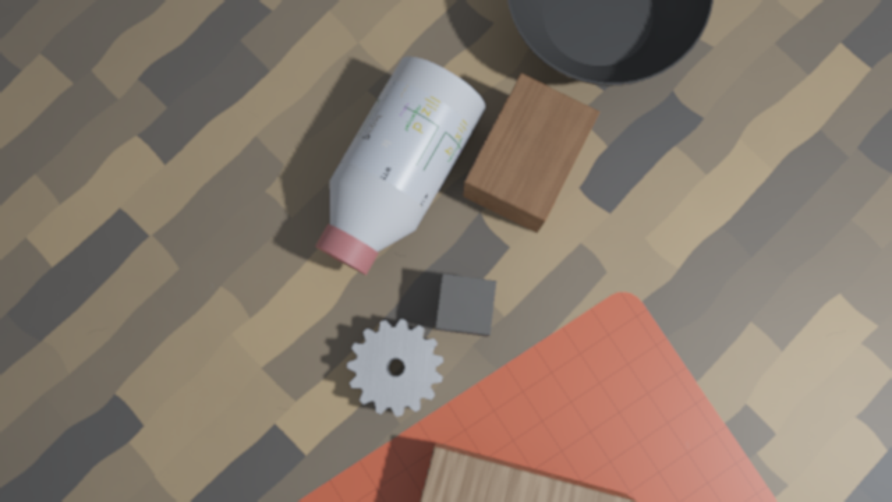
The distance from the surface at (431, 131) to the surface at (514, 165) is 4.6 centimetres.
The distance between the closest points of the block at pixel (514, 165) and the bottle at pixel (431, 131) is 1.0 centimetres.
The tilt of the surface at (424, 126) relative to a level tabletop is 15°.
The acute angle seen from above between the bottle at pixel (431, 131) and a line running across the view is 61°.
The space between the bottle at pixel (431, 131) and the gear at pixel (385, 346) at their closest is 2.5 centimetres.
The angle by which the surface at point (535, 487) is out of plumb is 90°.
